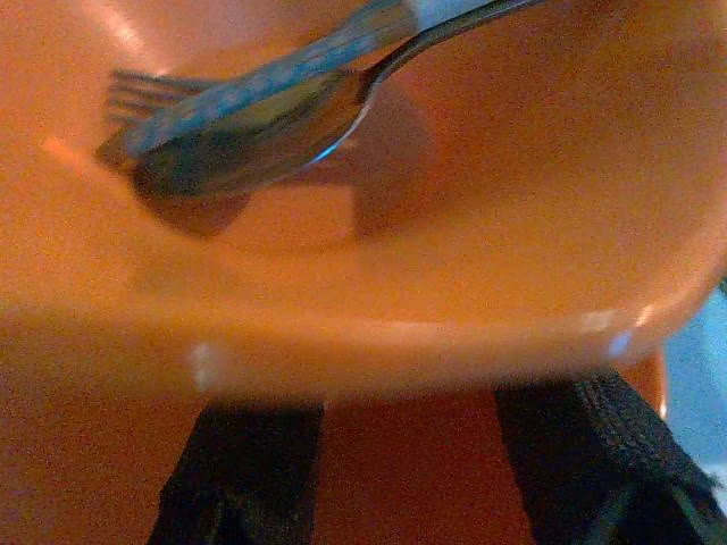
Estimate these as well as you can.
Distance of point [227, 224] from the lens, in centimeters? It's about 10.5 cm away.
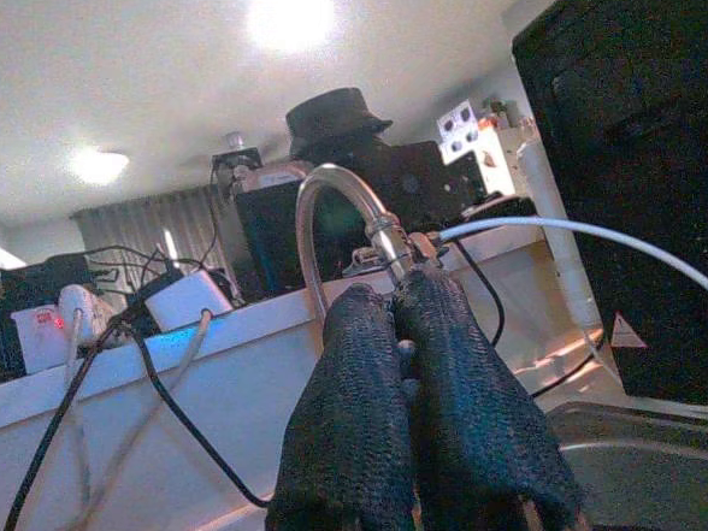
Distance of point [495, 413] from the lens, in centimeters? It's about 6.0 cm away.
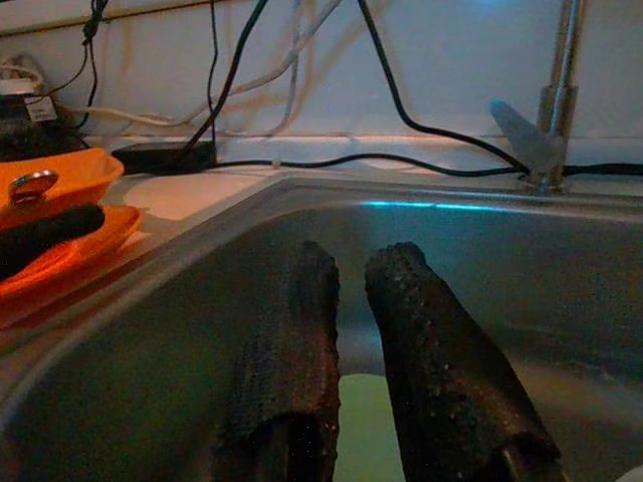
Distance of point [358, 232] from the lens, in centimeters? It's about 38.3 cm away.
